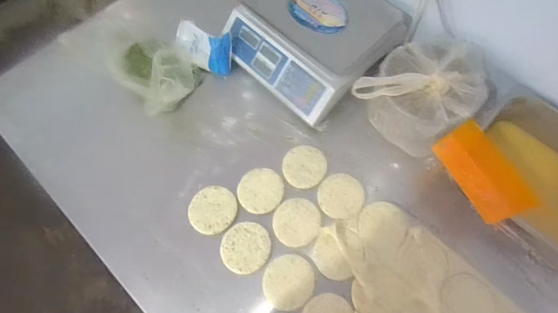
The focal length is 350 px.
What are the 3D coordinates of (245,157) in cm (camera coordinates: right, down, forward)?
(-7.2, 0.3, 77.9)

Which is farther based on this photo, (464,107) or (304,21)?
(304,21)

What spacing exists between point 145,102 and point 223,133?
0.598 ft

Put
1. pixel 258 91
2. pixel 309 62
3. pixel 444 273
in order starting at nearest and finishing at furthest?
pixel 444 273, pixel 309 62, pixel 258 91

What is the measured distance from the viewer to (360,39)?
73.7 centimetres

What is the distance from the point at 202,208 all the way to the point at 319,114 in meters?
0.32

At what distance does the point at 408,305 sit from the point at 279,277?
0.801 feet

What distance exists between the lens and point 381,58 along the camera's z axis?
2.443 ft

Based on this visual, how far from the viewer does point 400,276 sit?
631mm

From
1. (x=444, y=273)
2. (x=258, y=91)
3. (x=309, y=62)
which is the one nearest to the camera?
(x=444, y=273)

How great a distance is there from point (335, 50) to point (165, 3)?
0.54 meters

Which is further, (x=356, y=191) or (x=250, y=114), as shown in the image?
(x=250, y=114)

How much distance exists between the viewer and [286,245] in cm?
68.6

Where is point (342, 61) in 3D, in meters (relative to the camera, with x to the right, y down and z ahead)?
(0.139, -0.206, 0.736)

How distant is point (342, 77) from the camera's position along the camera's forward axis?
0.73m

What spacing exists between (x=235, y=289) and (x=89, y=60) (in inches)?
22.13

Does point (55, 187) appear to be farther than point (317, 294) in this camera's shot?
Yes

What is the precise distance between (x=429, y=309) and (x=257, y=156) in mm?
453

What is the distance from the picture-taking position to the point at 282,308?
0.65m

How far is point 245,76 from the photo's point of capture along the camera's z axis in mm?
874

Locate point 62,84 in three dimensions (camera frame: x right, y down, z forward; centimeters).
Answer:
(-46.5, -15.8, 80.9)

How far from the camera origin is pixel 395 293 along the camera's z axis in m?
0.62

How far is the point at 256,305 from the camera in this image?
0.66 metres
